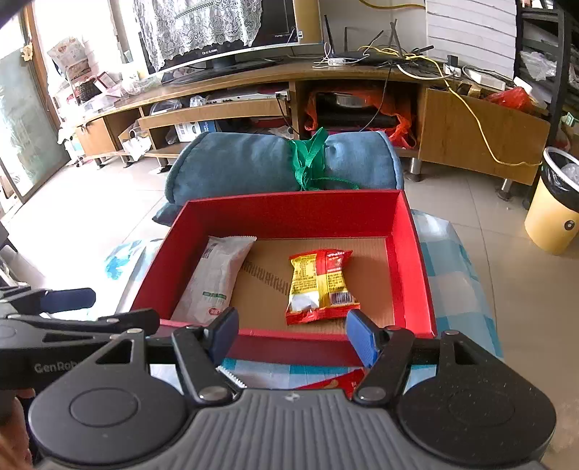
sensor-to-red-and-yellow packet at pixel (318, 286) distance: 10.9 inches.
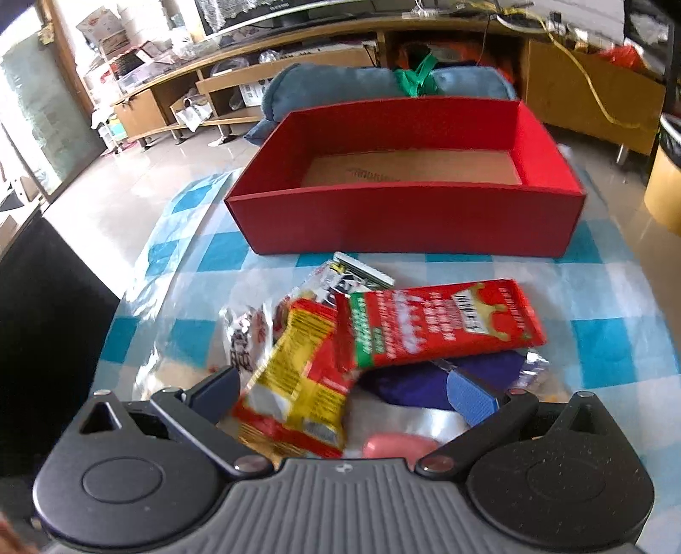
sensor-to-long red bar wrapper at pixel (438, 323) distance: 7.4 inches.
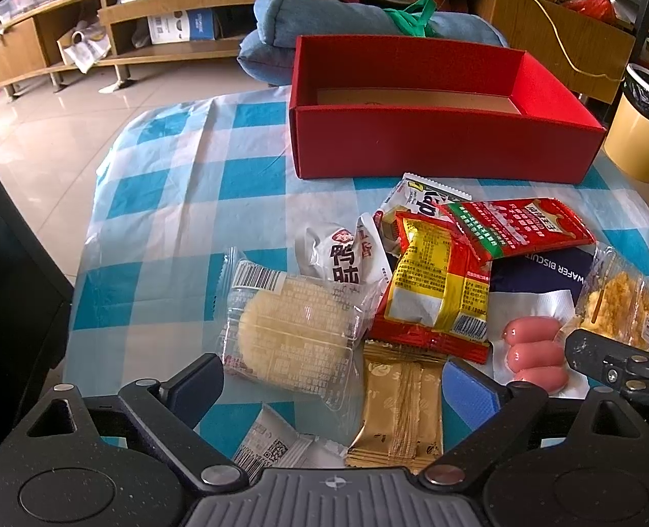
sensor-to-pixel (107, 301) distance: 9.7 inches.
